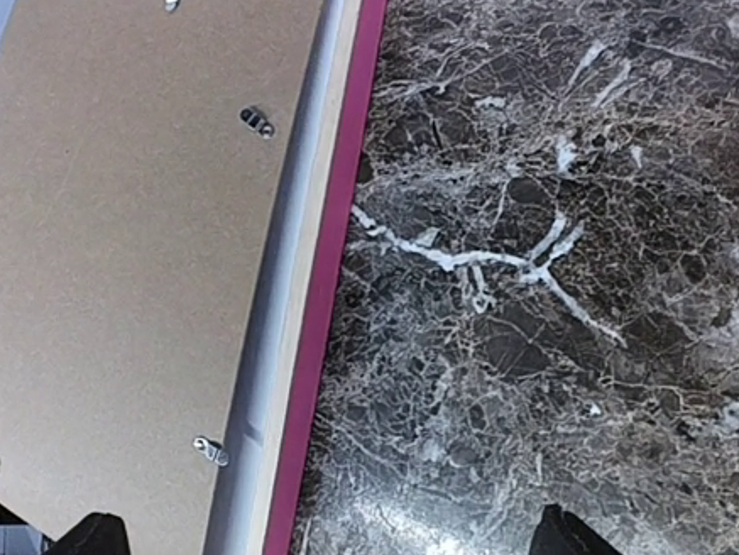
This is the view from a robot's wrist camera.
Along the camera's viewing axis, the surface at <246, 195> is 30 centimeters out.
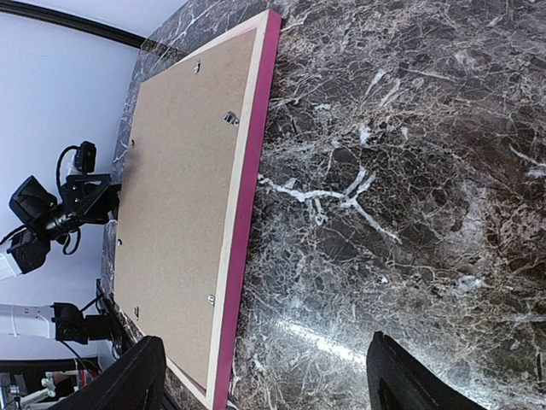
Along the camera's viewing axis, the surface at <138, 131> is 48 centimeters out.
